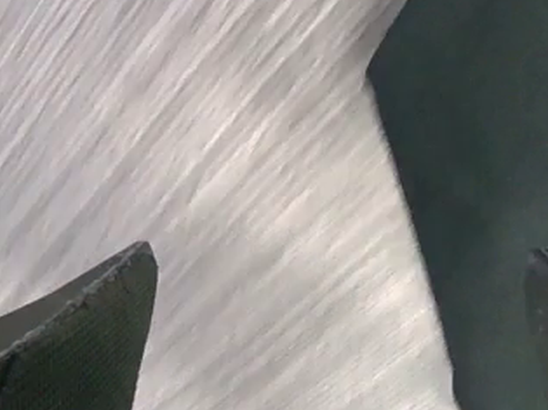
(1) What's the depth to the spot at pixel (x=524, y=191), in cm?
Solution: Approx. 18.1 centimeters.
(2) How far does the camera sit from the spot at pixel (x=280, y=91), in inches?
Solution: Approx. 7.0 inches.
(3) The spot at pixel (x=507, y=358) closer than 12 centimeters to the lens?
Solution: No.
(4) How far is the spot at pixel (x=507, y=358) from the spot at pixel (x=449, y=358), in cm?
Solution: Approx. 1.8 centimeters.
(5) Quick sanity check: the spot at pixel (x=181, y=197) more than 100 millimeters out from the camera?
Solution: Yes.
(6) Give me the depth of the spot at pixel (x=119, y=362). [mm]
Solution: Approx. 130 millimeters.
